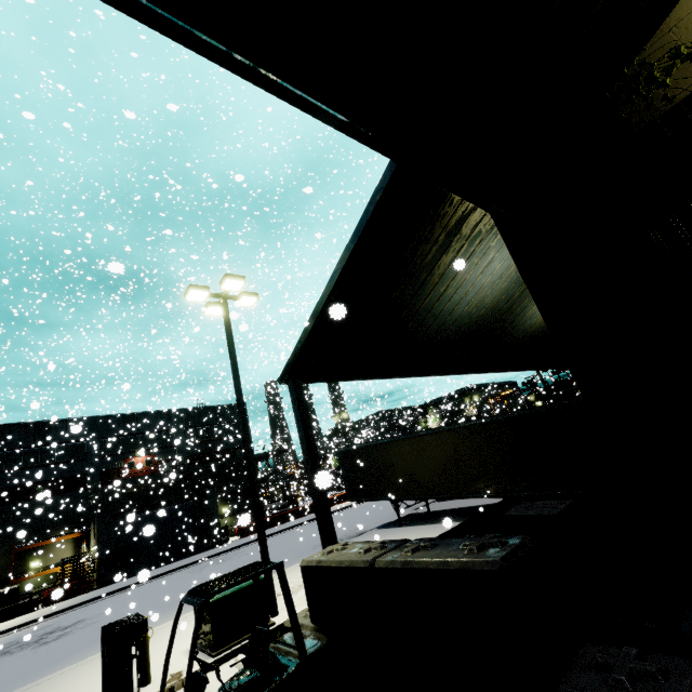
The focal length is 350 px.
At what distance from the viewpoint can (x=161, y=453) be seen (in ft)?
124

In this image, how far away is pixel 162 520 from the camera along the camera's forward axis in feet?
95.1

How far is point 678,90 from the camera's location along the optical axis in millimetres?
3219

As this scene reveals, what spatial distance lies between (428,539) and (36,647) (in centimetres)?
1926

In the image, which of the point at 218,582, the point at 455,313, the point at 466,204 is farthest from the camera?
the point at 455,313

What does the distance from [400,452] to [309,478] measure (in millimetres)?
9428

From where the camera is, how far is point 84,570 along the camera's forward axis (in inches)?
1077

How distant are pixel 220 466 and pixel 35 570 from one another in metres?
16.8

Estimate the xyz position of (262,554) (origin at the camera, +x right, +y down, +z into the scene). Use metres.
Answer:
(-2.29, 5.68, 9.45)

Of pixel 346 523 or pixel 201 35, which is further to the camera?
pixel 346 523

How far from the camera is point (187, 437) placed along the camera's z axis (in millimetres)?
40188

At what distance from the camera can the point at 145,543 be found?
27672 millimetres

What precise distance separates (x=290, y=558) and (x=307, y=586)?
540 inches

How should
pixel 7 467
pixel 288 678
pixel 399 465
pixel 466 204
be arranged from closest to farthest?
pixel 288 678
pixel 466 204
pixel 399 465
pixel 7 467

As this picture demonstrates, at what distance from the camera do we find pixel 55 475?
31.9 metres

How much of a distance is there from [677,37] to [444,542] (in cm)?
595

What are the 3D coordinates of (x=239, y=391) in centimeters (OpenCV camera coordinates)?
(-339, 146, 1102)

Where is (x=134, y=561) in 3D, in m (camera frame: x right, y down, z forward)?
(-16.37, 16.71, 26.80)

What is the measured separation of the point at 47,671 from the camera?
10.6 meters

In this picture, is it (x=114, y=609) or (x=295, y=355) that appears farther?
(x=114, y=609)

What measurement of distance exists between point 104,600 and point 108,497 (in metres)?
15.3

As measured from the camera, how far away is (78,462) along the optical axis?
3328 centimetres

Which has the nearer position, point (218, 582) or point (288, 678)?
point (288, 678)
